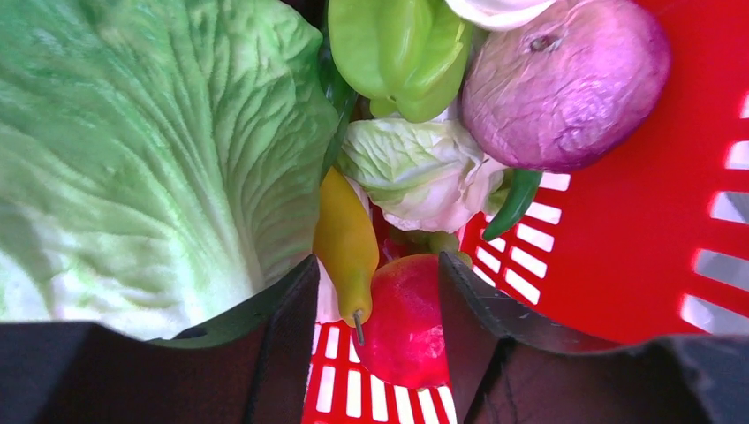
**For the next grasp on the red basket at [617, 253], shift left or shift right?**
right

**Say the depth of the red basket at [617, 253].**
152 mm

